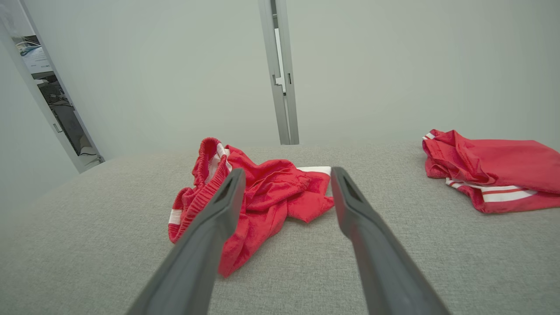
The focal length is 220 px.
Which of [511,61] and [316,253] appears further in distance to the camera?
[511,61]

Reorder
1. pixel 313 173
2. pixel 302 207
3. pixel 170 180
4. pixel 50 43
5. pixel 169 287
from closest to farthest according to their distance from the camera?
pixel 169 287
pixel 302 207
pixel 313 173
pixel 170 180
pixel 50 43

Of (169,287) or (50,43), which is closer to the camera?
(169,287)

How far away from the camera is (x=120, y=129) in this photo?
1024 millimetres

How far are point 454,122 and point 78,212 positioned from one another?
41.00 inches

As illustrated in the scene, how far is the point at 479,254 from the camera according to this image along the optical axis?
0.711 ft

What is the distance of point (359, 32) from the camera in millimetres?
651

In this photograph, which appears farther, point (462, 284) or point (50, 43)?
point (50, 43)

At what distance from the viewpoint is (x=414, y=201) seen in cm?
29.4

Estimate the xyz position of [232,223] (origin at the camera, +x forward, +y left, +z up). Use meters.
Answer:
(0.085, 0.018, -0.027)

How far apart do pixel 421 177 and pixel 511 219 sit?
0.379 feet

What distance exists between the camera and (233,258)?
223 mm

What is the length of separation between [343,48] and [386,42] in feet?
0.420

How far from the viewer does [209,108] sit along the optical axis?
0.874 metres

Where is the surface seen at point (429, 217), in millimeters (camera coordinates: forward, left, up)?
(268, -190, -77)

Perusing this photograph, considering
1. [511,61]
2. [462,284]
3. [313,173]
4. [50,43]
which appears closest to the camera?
[462,284]

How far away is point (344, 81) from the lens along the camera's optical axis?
0.725m

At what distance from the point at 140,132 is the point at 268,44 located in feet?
2.402

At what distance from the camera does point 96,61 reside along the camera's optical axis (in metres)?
0.879

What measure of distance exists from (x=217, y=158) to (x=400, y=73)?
66.6 cm

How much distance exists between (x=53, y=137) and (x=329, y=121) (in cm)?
107.1

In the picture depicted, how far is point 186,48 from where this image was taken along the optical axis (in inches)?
30.76

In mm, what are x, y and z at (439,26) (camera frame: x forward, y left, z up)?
(600, -464, 374)
